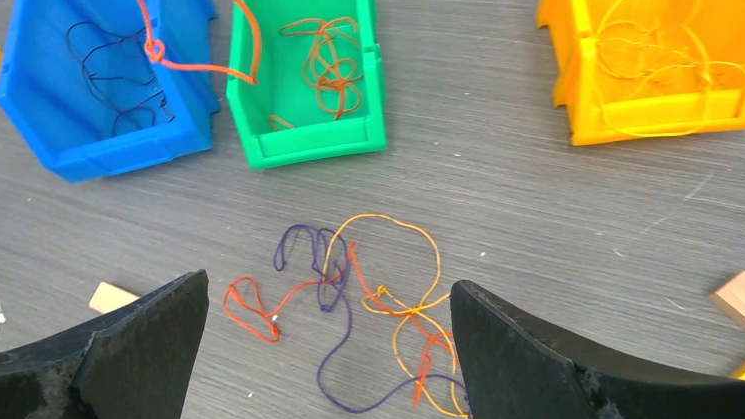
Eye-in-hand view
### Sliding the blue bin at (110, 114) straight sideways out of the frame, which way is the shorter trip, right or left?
left

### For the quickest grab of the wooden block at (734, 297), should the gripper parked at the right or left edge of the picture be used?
right

